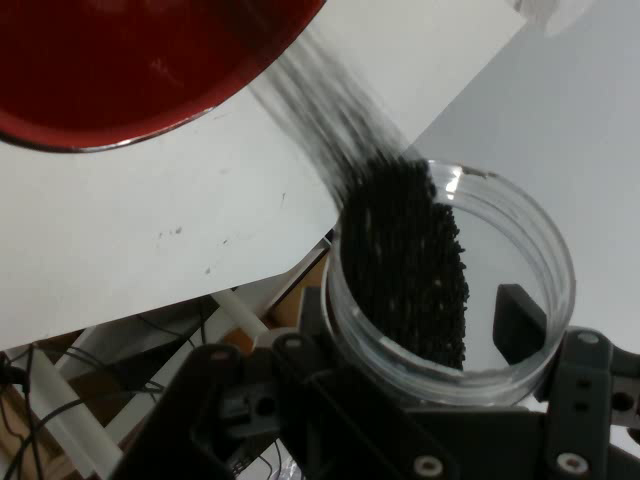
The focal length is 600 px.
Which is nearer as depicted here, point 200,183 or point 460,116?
point 200,183

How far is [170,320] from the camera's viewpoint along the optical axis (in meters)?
1.53

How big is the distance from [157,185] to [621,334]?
0.90m

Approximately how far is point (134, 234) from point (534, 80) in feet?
2.53

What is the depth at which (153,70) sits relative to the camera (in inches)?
8.41

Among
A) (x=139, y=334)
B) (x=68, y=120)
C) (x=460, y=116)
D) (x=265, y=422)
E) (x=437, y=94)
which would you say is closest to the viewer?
(x=265, y=422)

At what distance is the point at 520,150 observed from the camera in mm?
1020

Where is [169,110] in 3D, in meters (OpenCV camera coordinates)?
(-0.054, -0.046, 0.215)

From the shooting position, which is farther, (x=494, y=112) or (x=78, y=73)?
(x=494, y=112)

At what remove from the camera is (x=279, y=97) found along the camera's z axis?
1.330 feet

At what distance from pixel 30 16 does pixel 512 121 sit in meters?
0.93

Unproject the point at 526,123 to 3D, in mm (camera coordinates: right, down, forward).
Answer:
(337, -190, 999)

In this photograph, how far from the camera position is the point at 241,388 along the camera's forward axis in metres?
0.13

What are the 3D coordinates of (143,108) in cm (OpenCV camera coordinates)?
(-6.1, -4.5, 20.9)

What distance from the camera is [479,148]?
1.06 metres

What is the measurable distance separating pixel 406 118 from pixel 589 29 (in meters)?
0.42

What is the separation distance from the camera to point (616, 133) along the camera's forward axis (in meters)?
0.93

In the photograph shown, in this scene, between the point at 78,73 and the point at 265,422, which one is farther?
the point at 78,73

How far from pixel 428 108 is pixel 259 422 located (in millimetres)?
624

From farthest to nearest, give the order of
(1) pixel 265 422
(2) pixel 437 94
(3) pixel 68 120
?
(2) pixel 437 94, (3) pixel 68 120, (1) pixel 265 422

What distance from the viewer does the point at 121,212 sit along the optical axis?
371 millimetres

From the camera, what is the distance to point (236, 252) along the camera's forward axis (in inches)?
23.68

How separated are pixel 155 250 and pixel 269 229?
186mm
